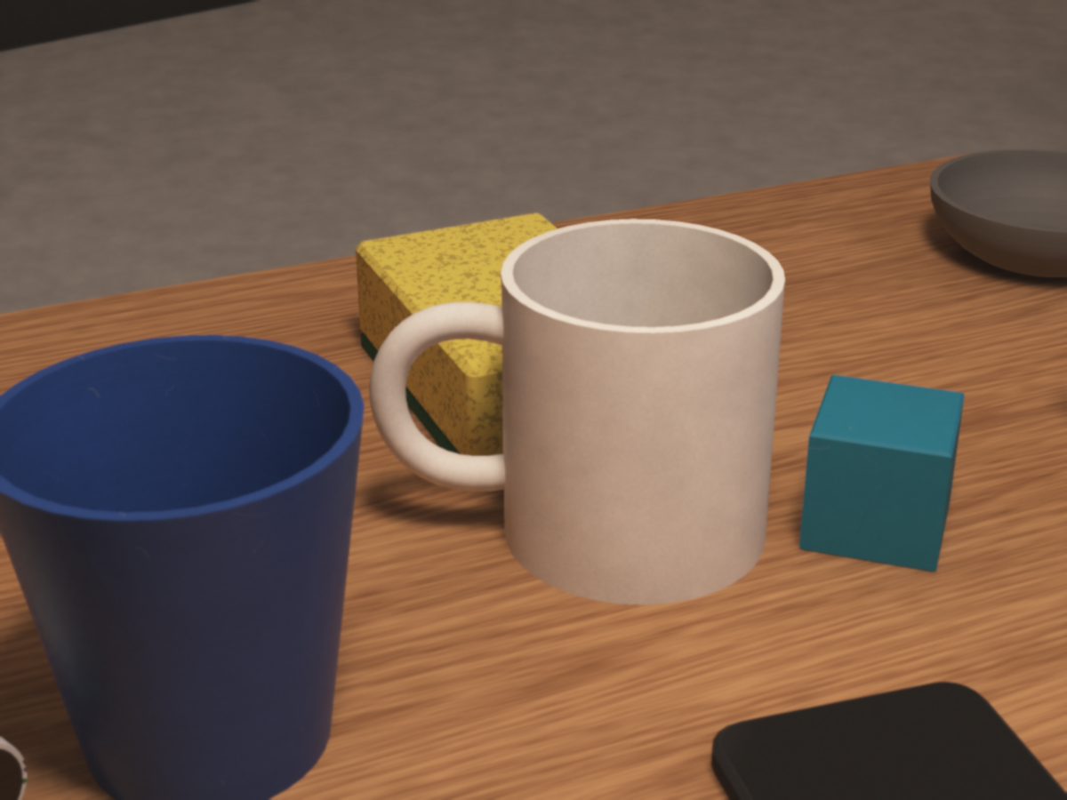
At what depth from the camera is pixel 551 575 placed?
44.6 cm

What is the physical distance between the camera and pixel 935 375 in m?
0.56

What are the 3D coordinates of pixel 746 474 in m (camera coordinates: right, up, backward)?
(0.057, -0.020, -0.435)

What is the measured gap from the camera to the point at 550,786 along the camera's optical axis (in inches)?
14.82

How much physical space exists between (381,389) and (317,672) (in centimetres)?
10.2

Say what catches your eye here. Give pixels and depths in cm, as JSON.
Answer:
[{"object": "block", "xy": [880, 472], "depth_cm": 44.3}]

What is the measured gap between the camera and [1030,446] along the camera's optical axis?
20.28 inches

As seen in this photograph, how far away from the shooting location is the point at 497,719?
0.40m

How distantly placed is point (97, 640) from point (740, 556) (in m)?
0.18

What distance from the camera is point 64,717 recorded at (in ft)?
1.31

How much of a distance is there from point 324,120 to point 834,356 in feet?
7.32

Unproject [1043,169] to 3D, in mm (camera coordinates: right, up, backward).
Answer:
(210, 95, -674)

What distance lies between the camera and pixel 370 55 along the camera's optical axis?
3.05 meters

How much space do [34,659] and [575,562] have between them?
0.467 ft

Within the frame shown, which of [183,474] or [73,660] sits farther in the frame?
[183,474]

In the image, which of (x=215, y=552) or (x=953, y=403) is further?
(x=953, y=403)

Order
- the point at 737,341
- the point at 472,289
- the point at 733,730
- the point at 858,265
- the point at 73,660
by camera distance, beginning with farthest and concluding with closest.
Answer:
the point at 858,265, the point at 472,289, the point at 737,341, the point at 733,730, the point at 73,660

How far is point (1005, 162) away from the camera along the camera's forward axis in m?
0.67
